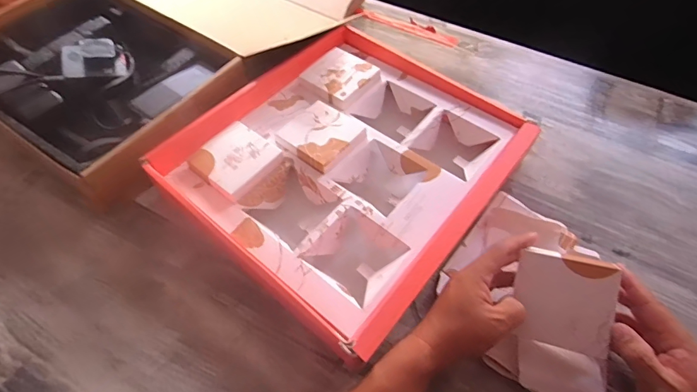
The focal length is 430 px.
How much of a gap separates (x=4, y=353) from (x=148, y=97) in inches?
13.10

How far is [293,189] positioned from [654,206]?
1.543ft

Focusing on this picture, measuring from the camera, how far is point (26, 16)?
64.3cm

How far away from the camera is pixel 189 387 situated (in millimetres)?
447

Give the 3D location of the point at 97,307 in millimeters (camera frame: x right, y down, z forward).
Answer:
(-282, 125, 492)

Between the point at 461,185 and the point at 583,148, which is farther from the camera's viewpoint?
the point at 583,148

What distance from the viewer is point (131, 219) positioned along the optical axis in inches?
21.70

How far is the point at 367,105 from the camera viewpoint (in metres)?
0.62

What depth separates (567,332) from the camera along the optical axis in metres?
0.41

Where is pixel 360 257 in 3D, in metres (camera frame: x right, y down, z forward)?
(0.014, 0.073, 0.523)

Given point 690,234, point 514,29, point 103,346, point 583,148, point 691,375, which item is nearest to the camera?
point 691,375

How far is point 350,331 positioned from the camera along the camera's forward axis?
43.9cm

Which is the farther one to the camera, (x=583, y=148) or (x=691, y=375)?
(x=583, y=148)

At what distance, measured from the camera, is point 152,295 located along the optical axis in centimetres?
50.1

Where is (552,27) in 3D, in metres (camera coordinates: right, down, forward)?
(0.587, -0.487, 1.232)

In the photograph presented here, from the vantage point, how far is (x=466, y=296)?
0.40 metres

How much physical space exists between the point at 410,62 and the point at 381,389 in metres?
0.45

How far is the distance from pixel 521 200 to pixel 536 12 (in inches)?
34.94

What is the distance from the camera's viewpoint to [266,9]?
812mm

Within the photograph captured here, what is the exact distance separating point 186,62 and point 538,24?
1.06m

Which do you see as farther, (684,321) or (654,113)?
(654,113)

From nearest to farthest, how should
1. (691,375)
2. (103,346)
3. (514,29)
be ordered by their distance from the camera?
(691,375) → (103,346) → (514,29)

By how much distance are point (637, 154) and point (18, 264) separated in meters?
0.82
